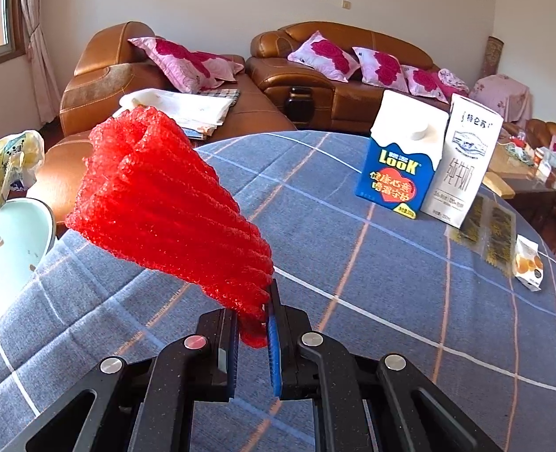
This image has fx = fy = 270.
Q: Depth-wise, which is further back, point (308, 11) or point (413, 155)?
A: point (308, 11)
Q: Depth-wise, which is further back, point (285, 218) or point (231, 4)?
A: point (231, 4)
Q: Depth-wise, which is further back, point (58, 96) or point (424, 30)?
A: point (424, 30)
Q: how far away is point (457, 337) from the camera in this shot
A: 0.5 feet
